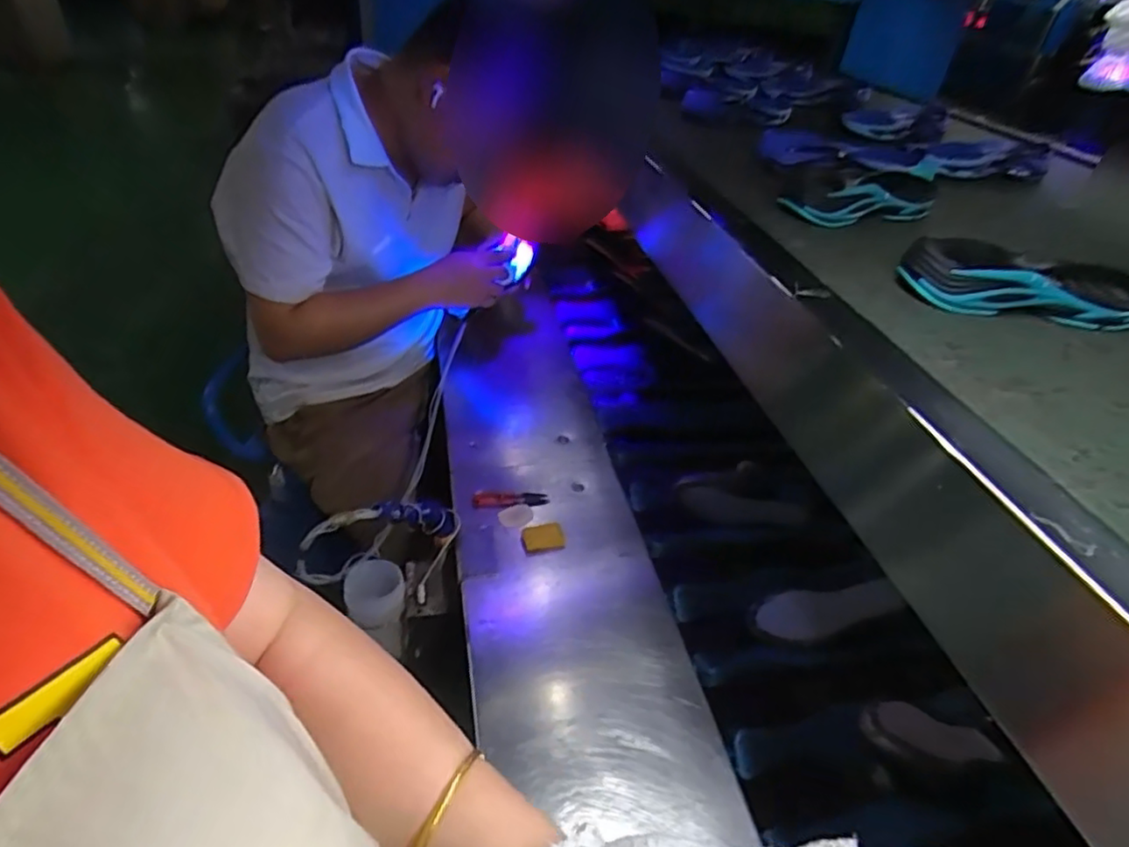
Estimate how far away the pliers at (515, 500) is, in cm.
86.9
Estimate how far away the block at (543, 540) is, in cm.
81.6
